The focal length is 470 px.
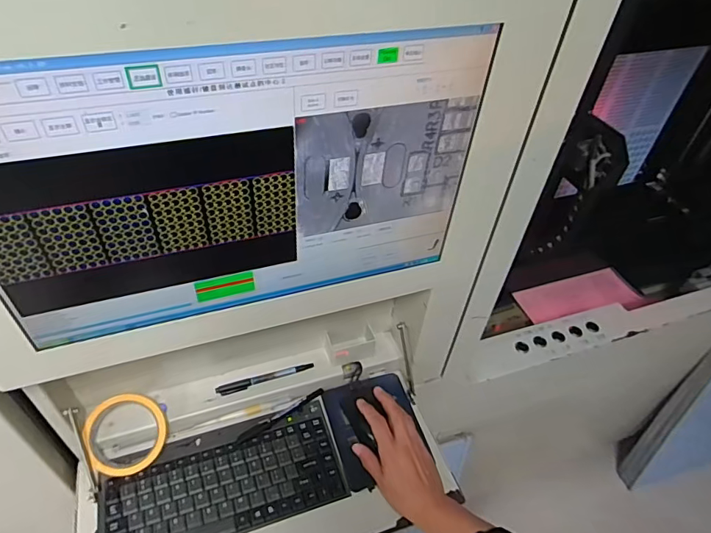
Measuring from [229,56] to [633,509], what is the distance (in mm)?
1767

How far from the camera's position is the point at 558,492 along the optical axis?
5.360 ft

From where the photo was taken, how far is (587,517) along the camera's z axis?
5.231 feet

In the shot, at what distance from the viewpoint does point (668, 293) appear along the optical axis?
113.9 centimetres

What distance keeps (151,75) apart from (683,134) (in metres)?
1.17

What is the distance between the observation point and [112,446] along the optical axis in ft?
2.00

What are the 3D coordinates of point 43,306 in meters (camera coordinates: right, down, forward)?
(-0.390, 0.050, 0.579)

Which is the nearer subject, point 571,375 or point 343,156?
point 343,156

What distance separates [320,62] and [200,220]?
0.16 meters

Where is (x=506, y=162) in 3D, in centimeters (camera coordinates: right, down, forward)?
(15.0, -10.4, 47.3)

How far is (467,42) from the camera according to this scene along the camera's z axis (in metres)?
0.37

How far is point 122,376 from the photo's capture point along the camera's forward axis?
62.0 centimetres

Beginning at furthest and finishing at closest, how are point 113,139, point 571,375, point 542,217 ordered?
point 571,375, point 542,217, point 113,139

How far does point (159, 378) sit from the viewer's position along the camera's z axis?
2.118 ft

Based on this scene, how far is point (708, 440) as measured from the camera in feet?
4.99

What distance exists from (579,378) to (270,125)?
138.7 centimetres

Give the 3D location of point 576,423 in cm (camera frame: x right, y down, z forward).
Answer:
(69.7, 49.6, 152.7)

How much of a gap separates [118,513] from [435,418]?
1.34 meters

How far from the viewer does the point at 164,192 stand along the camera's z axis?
36.2 centimetres

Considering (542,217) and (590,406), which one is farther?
(590,406)

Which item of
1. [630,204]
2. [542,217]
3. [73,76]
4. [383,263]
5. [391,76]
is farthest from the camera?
[630,204]

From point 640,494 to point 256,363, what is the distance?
1405mm

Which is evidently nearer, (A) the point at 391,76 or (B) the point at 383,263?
(A) the point at 391,76
